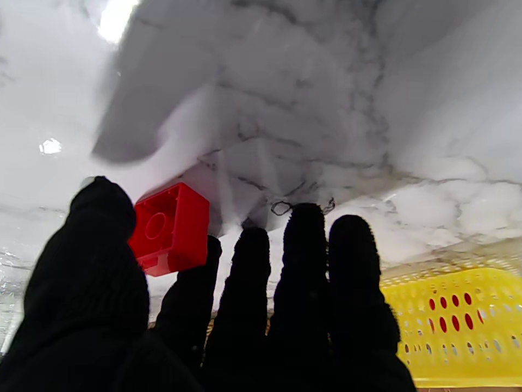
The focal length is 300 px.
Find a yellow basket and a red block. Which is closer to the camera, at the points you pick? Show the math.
Yellow basket: pixel (489, 338), depth ~ 16.3 cm
Red block: pixel (167, 243), depth ~ 12.3 cm
Comparison: 12.3 < 16.3
Closer to the camera: red block
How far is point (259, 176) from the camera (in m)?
0.124
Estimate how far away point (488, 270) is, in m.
0.193
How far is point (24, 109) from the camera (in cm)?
9.6
